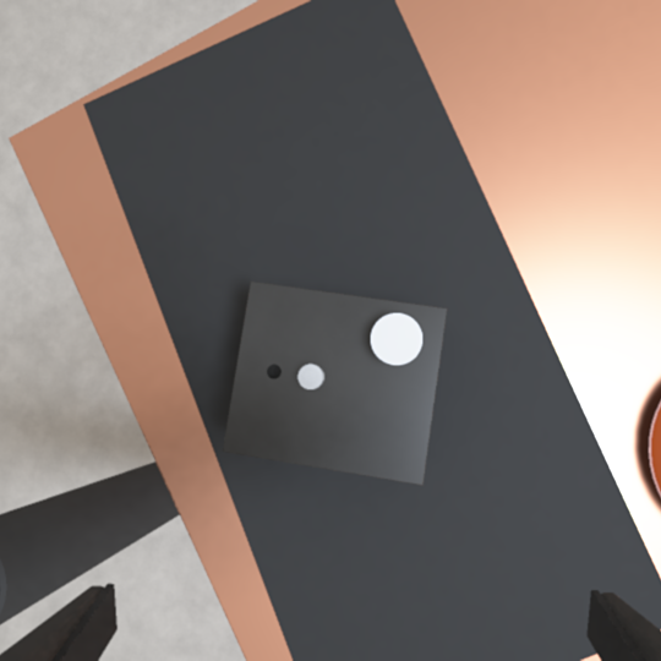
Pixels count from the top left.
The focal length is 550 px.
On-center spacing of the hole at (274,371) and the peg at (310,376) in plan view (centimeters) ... 3
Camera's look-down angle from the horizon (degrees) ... 81
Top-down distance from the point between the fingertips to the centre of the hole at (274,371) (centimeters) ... 10
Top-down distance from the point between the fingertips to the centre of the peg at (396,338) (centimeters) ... 8
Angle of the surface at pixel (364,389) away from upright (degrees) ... 90
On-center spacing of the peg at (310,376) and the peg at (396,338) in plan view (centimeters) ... 6
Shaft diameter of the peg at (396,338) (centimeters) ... 3
